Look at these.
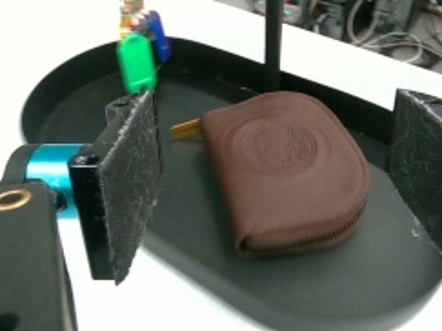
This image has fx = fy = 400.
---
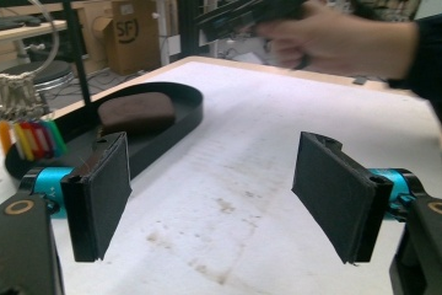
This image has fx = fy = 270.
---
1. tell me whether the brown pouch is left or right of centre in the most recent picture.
Left.
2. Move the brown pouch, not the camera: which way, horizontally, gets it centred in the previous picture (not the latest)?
Left.
